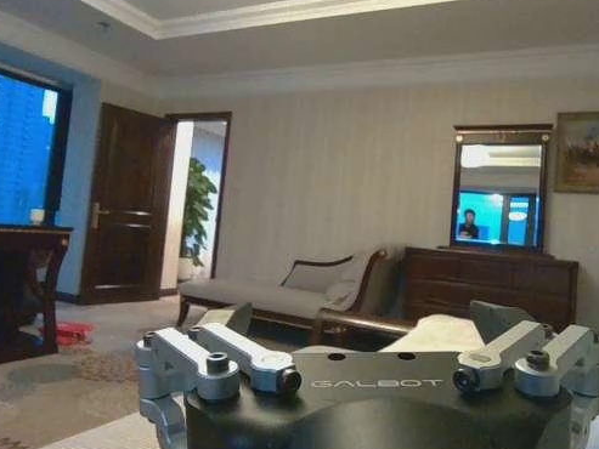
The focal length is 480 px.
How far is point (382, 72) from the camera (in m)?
4.208
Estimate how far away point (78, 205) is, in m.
4.572
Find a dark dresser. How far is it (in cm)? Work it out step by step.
Location: (444, 277)
Opposite edges: (405, 281), (575, 294)
Span in the image = sqrt((575 - 405)^2 + (294 - 281)^2) = 170 px
Physical span: about 110.3 cm
Distance from the camera = focal length * physical span / span in the image = 480 * 110.3 / 170 = 311.4 cm
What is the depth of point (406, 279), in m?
3.470
